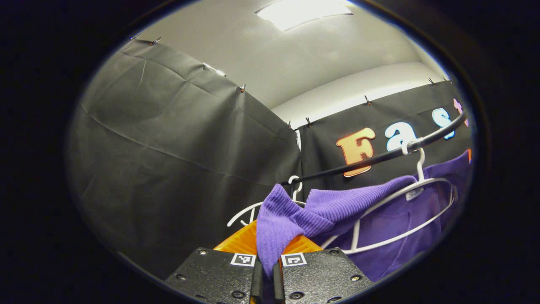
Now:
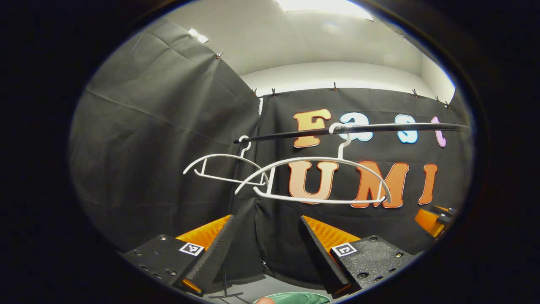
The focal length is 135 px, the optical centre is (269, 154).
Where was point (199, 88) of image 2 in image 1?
[232, 127]
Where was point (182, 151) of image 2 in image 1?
[223, 198]
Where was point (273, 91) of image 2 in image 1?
[308, 120]
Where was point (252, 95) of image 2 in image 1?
[287, 128]
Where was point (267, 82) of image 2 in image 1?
[299, 112]
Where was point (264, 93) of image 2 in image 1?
[299, 125]
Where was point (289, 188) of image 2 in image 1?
hidden
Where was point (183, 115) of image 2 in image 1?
[219, 158]
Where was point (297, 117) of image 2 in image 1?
[340, 143]
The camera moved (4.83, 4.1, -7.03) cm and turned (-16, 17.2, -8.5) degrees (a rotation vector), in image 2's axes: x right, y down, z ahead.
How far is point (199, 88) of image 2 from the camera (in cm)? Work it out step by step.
Same point in image 1: (232, 127)
Lens distortion: too large to triangulate
Estimated depth ≈ 56.3 cm
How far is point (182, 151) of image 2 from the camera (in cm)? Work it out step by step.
Same point in image 1: (223, 198)
Lens distortion: too large to triangulate
Estimated depth ≈ 50.1 cm
